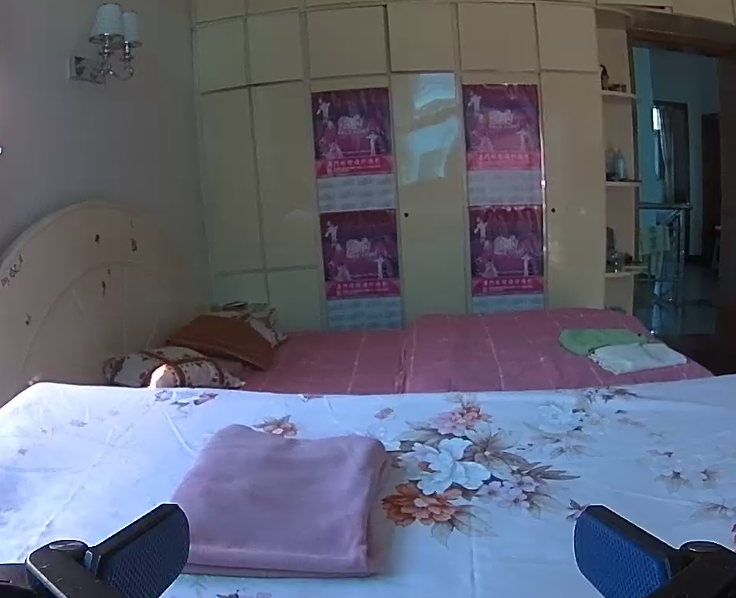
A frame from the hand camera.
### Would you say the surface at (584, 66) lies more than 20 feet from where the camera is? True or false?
false

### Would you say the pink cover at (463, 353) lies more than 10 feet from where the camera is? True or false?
false

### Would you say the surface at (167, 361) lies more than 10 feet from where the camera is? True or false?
false

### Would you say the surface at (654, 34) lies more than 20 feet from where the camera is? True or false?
false

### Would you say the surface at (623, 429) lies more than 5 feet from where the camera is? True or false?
false

